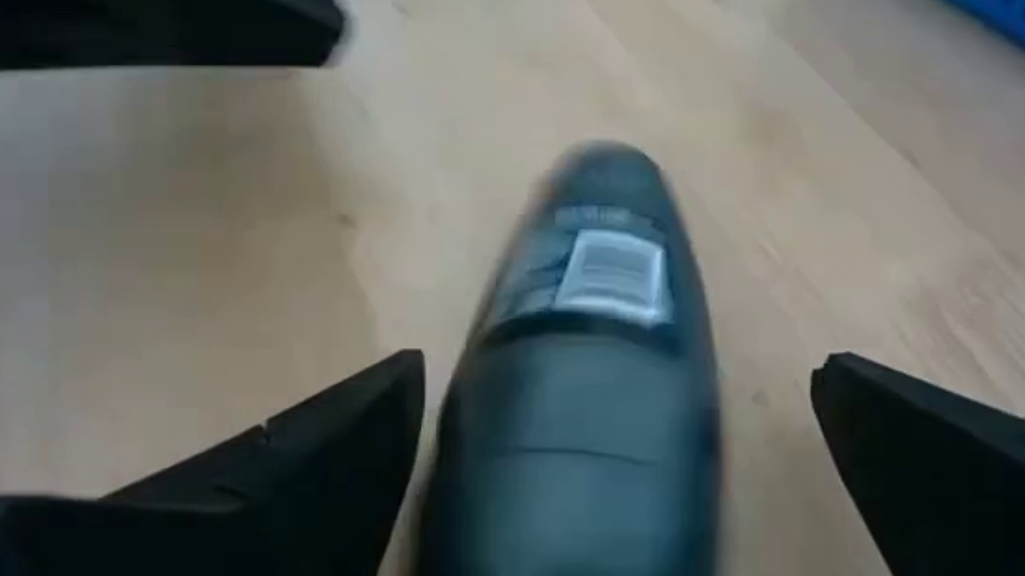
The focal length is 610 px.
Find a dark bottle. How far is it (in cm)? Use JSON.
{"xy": [569, 507], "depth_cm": 7.9}
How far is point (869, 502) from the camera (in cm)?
9.1
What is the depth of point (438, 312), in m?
0.13
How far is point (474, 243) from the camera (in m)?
0.14
